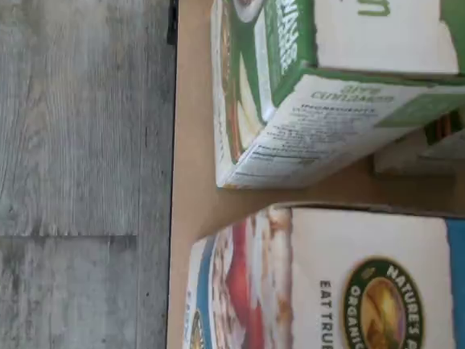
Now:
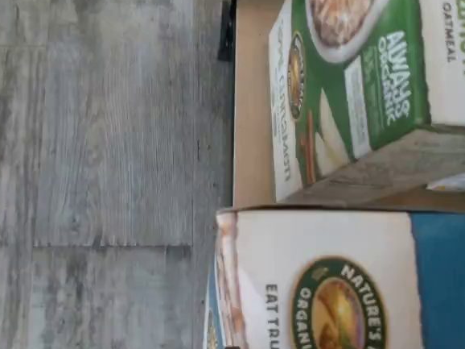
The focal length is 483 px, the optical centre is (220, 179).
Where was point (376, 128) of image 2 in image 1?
[274, 82]
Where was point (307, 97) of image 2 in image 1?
[232, 65]
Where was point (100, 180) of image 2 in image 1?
[41, 167]
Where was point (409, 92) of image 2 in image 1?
[296, 34]
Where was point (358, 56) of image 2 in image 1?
[262, 8]
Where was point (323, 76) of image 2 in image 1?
[241, 39]
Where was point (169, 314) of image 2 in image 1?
[111, 307]
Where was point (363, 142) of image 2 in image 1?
[267, 100]
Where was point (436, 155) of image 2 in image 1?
[342, 112]
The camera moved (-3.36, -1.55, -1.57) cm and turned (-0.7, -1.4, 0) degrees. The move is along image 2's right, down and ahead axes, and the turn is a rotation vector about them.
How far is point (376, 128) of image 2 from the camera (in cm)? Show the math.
Same point in image 1: (274, 82)
Lens distortion: small
Corrected for the turn = (274, 82) rotated by (0.7, 1.4, 0) degrees = (286, 76)
Disparity in x = 286 - 376 = -90 px
Pixels from centre = 286 - 220 = 66 px
Depth = (focal length × move right - pixels from centre × move ahead) / disparity = (483 × (-3.36) - 66 × (-1.57)) / (-90) = (-1622.88 - (-103.62)) / (-90) = -1519.26 / (-90) = 16.9 cm
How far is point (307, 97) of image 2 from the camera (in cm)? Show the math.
Same point in image 1: (232, 65)
Lens distortion: small
Corrected for the turn = (232, 65) rotated by (0.7, 1.4, 0) degrees = (244, 59)
Disparity in x = 244 - 307 = -63 px
Pixels from centre = 244 - 220 = 24 px
Depth = (focal length × move right - pixels from centre × move ahead) / disparity = (483 × (-3.36) - 24 × (-1.57)) / (-63) = (-1622.88 - (-37.68)) / (-63) = -1585.2 / (-63) = 25.2 cm
